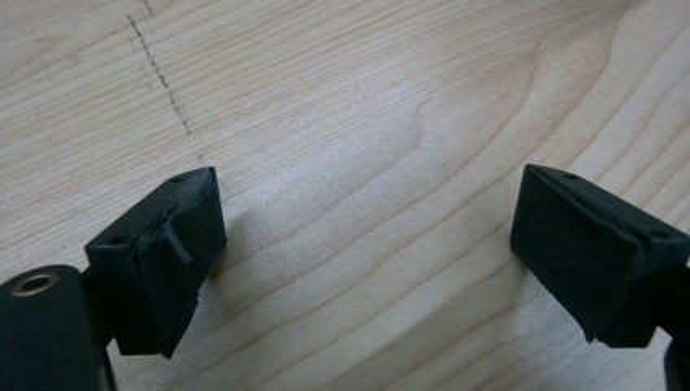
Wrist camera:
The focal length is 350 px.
Query: Check whether the distance from the camera to the point at 461,323 exceeds 5.5 centimeters. Return a boolean.
Result: True
Query: Give me the depth of the point at 562,134. (Unit: centimetres) Just the number.
Result: 11.7
Query: What's the distance between the point at 410,170 and the point at 461,323 (centimetres)? Just the number.
Result: 4.6
